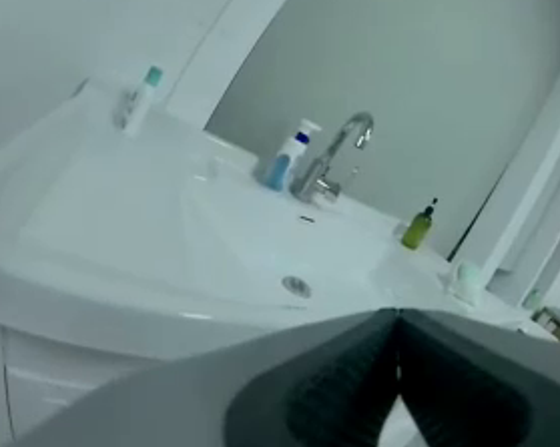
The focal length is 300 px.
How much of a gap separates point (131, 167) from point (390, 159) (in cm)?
91.9

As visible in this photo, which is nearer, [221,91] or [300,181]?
[221,91]

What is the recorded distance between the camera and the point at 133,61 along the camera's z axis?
55.1 centimetres

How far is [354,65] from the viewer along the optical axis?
848 mm

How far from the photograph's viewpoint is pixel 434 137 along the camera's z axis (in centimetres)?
110.5

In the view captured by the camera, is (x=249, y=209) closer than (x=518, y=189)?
Yes

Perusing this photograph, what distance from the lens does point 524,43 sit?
980 mm

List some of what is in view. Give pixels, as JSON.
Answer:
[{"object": "basin", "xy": [223, 231]}]

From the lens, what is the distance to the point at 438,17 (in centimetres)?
81.5

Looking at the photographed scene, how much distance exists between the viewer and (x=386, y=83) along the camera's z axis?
91.1 centimetres

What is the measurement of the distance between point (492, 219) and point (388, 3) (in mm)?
1365

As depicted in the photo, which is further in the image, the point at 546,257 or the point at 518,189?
the point at 546,257

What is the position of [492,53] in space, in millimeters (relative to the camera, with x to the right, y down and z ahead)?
(900, -755, 962)

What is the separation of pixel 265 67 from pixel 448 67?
725mm

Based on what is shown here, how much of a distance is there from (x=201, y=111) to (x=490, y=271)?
1762 mm

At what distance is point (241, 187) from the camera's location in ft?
2.06

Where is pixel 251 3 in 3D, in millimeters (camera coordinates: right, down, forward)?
(-89, -440, 545)

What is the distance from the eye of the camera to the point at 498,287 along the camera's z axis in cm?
216.1
